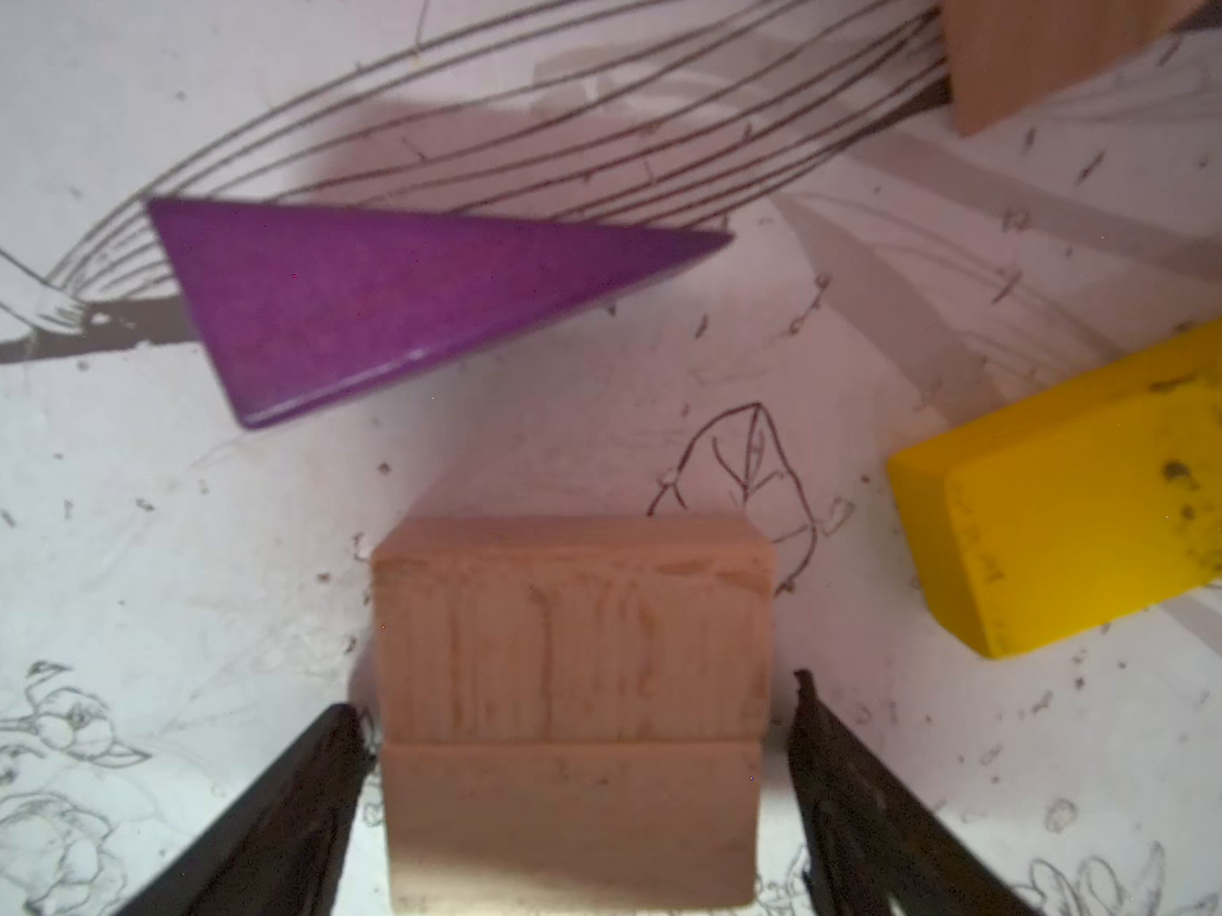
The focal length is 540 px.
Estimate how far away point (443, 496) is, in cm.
9.1
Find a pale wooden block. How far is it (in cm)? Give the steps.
Position in the image: (523, 828)
Opposite edges: (386, 829), (756, 826)
Size in pixels = sqrt((756 - 386)^2 + (829 - 826)^2) = 370 px
True size ≈ 5.9 cm
Distance = focal length * true size / size in pixels = 540 * 5.9 / 370 = 8.6 cm
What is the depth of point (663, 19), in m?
0.080
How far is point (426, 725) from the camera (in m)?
0.082
